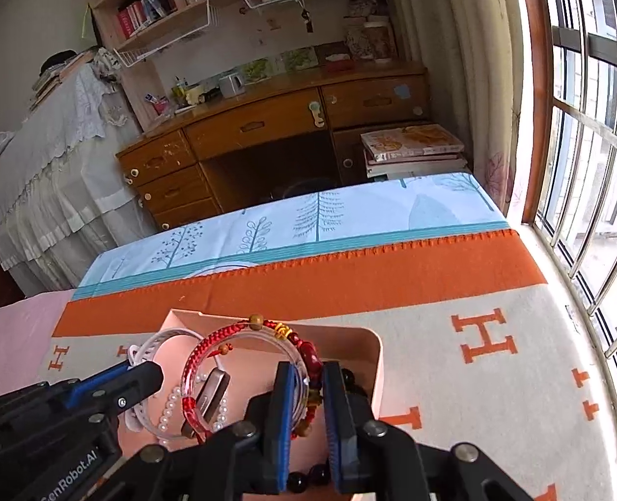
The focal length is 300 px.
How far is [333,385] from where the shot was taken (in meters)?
0.09

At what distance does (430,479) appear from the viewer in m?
0.06

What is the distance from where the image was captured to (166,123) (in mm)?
1083

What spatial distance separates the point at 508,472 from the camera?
0.12 metres

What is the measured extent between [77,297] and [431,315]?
529 millimetres

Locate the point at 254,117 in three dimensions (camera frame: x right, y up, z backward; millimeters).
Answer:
(-176, 449, -927)

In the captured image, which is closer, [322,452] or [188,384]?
[188,384]

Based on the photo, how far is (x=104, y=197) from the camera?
107.3cm

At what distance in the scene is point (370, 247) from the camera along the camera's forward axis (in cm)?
30.4

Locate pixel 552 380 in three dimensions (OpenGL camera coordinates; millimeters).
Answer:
(180, -87, -149)

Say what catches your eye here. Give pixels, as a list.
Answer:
- clear bangle (208, 347)

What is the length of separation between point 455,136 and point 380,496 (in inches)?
32.91

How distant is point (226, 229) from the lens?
407mm

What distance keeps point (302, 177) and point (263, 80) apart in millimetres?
502

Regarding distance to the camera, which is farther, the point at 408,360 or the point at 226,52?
the point at 226,52

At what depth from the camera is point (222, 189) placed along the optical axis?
3.878 feet

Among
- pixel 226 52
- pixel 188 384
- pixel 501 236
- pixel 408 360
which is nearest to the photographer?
pixel 188 384

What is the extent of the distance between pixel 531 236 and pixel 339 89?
72.6 centimetres
